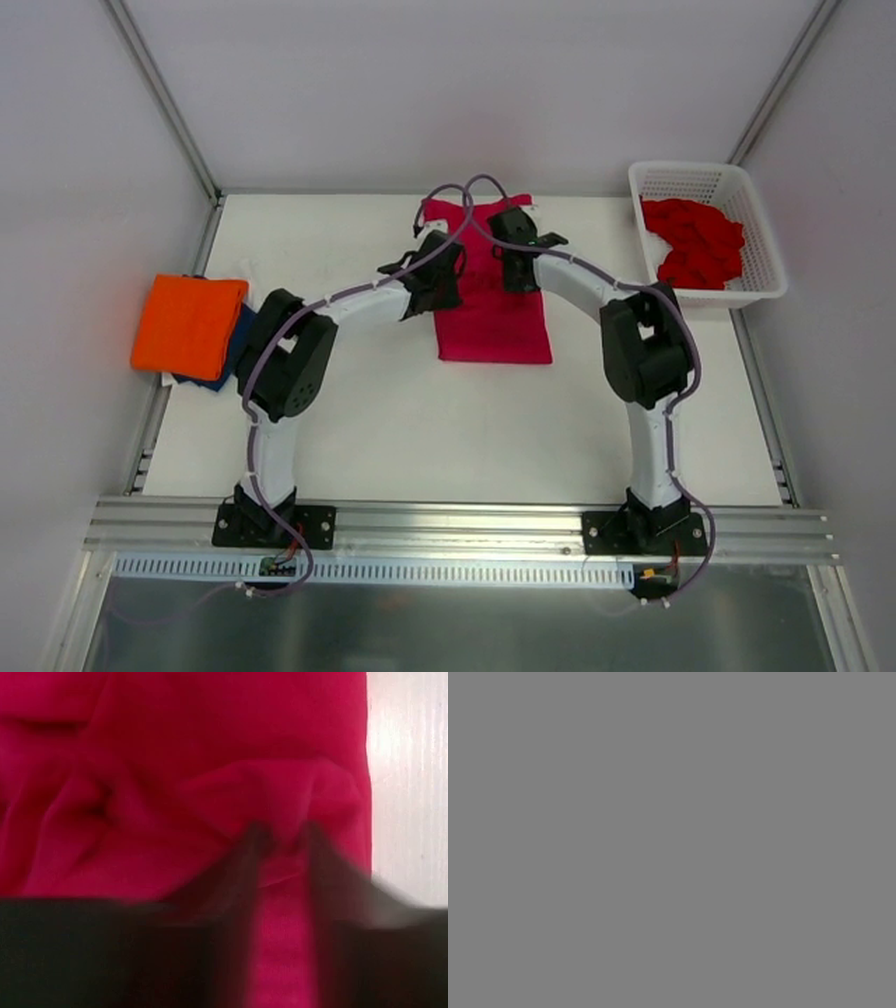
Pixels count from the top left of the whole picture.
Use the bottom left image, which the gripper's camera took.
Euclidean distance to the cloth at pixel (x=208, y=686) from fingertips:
6.4 centimetres
